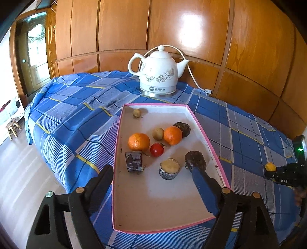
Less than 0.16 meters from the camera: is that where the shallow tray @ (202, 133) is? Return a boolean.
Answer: False
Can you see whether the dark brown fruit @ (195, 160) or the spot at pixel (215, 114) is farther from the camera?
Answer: The spot at pixel (215, 114)
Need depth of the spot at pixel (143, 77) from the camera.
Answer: Approx. 40.5 centimeters
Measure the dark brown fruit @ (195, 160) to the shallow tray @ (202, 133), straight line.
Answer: Approx. 8.7 centimeters
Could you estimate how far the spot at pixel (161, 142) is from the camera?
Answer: Approx. 26.0 centimeters
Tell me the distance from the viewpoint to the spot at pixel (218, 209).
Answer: Approx. 5.4 centimeters
